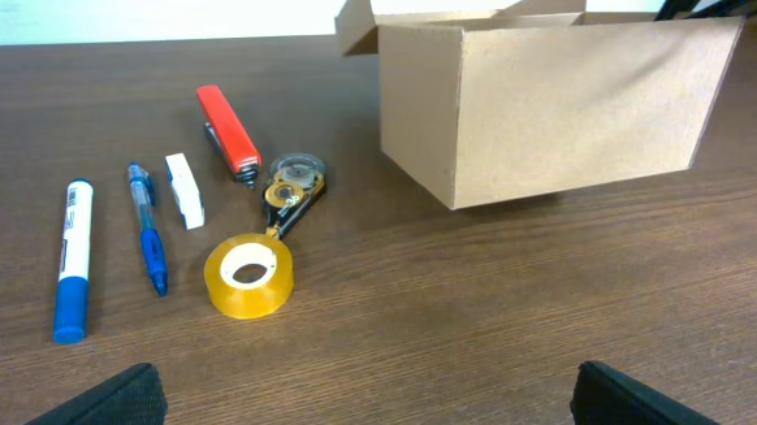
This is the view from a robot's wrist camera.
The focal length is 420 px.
Input: Would a small leftward step of the gripper, as seen by the wrist camera, shrink its side-to-side gap to the blue pen at (x=137, y=176)?
Output: Yes
Input: Rotating the picture 90 degrees counterclockwise, which would sit farther right, the white-and-blue marker at (x=70, y=299) or the blue pen at (x=137, y=176)?
Output: The white-and-blue marker
